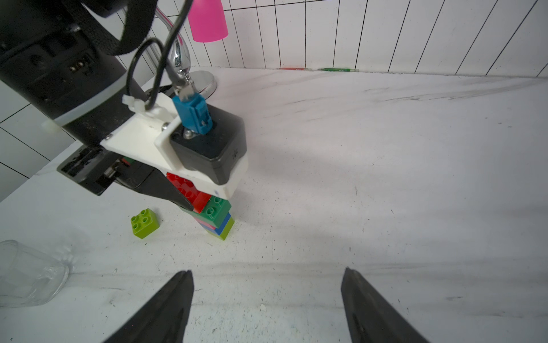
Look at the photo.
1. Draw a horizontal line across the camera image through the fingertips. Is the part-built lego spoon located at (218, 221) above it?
Yes.
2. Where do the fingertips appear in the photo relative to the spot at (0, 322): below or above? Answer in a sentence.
The fingertips appear above the spot at (0, 322) in the photo.
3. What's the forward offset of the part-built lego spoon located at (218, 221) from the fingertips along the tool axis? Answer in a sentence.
The part-built lego spoon located at (218, 221) lies ahead of the gripper tips, along the gripper axis, by 12.7 cm.
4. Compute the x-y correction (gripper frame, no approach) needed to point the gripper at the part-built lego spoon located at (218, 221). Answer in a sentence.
The sideways and vertical offset from the gripper's axis to the part-built lego spoon located at (218, 221) is 6.2 cm to the left and 7.2 cm down.
